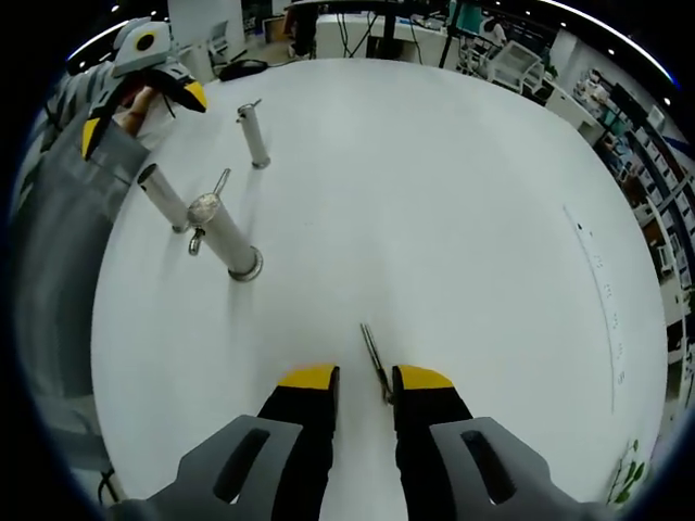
Which is the more distant of the spot at pixel (420, 191) and the loose cotter pin near (375, 361)?
The spot at pixel (420, 191).
i need the depth for the spot at pixel (415, 300)
Give it in cm. Roughly is fine. Write numbers in words.
Fourteen centimetres.
Let me check the distance from the loose cotter pin near (375, 361) to the spot at pixel (415, 300). Give it in cm. Roughly is fine. Write numbers in words.
Five centimetres.
I'd like to know the distance between the spot at pixel (488, 251) and the spot at pixel (285, 347). Give it in cm. Roughly is fine. Write numbers in words.
Sixteen centimetres.
Looking at this photo, what's the depth of the spot at pixel (488, 251) (cm)? Roughly is fine. Write numbers in words.
Sixteen centimetres.
How far from the camera would you say the spot at pixel (285, 347) is (cm)? Roughly is fine. Write numbers in words.
Thirteen centimetres.
ok so the spot at pixel (310, 102) and the spot at pixel (393, 303), which one is further away from the camera in this shot
The spot at pixel (310, 102).
Give me the range from the camera to the spot at pixel (425, 328). Give it in cm. Roughly is fine. Write numbers in words.
Fourteen centimetres.
